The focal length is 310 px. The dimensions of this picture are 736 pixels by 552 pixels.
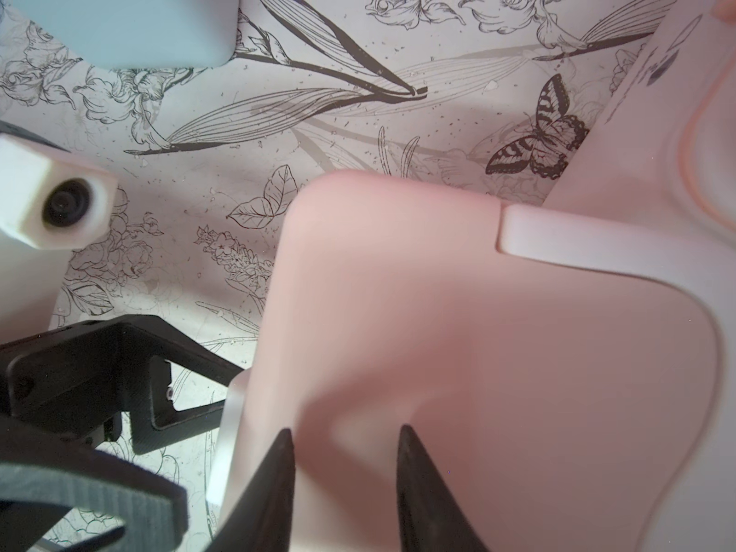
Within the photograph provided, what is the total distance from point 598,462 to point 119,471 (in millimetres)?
135

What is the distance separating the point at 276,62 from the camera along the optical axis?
0.267 m

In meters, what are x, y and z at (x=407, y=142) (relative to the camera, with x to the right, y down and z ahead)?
(0.031, -0.104, 0.260)

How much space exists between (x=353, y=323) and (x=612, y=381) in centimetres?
7.8

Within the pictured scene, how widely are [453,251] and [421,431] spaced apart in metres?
0.054

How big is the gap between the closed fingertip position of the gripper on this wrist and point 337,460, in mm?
7

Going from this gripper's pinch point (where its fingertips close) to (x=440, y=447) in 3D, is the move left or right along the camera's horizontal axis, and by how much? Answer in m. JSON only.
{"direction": "right", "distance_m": 0.030}

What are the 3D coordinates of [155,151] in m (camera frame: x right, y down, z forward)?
(-0.195, -0.106, 0.267)

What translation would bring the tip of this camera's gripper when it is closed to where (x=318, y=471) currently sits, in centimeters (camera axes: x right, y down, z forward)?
(-0.9, 0.9, 0.3)

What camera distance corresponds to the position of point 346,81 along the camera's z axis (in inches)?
10.41

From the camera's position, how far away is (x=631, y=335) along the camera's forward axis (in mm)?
99

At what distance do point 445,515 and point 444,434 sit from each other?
35 millimetres

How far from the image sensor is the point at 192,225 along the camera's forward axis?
0.862ft

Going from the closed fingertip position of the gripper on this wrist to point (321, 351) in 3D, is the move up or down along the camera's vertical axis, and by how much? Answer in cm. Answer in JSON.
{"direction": "up", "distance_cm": 2.6}

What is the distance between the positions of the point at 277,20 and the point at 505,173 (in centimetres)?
23.4

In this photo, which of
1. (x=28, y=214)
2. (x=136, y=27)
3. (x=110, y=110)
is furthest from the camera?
(x=110, y=110)

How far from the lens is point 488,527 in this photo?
0.322ft

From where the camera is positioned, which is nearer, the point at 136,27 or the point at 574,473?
the point at 574,473

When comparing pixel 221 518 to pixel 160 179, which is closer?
pixel 221 518

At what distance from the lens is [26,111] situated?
273mm

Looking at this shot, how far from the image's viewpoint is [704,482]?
95 millimetres

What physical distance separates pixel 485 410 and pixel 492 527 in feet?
0.105

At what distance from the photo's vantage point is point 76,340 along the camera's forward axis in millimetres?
122

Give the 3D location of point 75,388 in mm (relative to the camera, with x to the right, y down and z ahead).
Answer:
(-126, 45, 124)

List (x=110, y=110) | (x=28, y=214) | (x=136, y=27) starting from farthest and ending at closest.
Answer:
1. (x=110, y=110)
2. (x=136, y=27)
3. (x=28, y=214)

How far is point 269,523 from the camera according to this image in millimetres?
65

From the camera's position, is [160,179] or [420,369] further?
[160,179]
